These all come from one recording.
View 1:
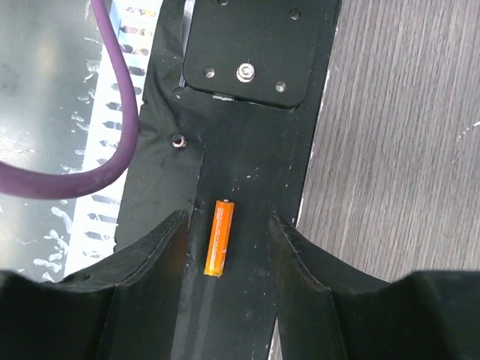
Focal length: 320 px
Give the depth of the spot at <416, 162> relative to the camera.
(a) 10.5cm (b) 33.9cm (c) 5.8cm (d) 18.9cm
d
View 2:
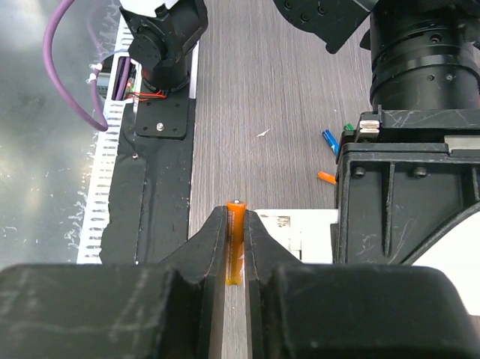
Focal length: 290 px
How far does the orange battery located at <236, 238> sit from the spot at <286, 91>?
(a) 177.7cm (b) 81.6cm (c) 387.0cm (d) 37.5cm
d
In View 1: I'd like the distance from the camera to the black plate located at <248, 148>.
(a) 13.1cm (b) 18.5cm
b
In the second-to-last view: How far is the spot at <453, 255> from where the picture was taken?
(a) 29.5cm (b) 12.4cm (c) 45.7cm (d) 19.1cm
d
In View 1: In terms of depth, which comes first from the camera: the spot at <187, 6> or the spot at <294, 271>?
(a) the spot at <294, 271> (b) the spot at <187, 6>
a
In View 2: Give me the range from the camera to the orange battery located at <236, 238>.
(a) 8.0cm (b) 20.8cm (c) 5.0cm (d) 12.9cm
d
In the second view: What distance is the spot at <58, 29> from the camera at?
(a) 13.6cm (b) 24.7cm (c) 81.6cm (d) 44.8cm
d
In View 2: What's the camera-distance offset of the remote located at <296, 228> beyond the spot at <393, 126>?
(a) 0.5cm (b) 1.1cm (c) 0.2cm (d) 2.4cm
d
